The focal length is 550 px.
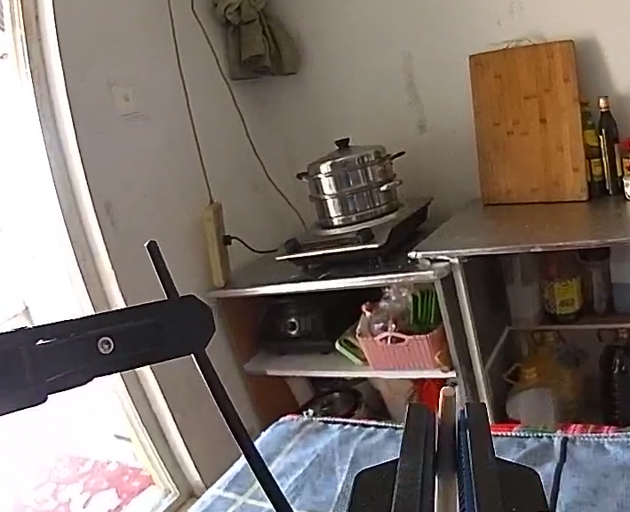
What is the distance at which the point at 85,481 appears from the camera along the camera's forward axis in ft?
6.533

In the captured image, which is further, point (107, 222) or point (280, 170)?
point (280, 170)

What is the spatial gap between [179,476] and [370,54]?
1.405m

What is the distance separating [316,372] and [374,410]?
0.315 metres

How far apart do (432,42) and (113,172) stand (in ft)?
3.175

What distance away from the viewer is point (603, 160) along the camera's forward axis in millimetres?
1292

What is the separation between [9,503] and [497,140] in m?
2.353

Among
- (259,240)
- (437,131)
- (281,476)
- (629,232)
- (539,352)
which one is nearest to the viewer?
(281,476)

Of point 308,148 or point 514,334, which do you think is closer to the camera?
point 514,334

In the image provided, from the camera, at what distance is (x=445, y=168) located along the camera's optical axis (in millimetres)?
1607

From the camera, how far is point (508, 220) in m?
1.304

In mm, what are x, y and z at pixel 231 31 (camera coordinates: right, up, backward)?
(-302, 731, -1691)

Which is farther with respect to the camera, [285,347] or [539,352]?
[285,347]

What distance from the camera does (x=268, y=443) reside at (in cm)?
65.9

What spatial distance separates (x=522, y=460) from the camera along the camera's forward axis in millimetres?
476

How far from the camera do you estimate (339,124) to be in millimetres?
1749

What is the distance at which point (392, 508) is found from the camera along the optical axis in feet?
0.272

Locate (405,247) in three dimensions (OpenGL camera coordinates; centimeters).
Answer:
(23.0, 2.2, -138.0)

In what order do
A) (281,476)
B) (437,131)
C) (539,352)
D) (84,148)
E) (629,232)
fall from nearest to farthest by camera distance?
(281,476), (629,232), (84,148), (539,352), (437,131)

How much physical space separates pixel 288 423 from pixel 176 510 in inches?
41.55

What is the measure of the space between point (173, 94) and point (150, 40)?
17.7 centimetres

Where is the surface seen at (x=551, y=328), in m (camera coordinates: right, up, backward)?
(0.648, -0.200, -1.401)

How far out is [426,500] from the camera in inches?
3.30
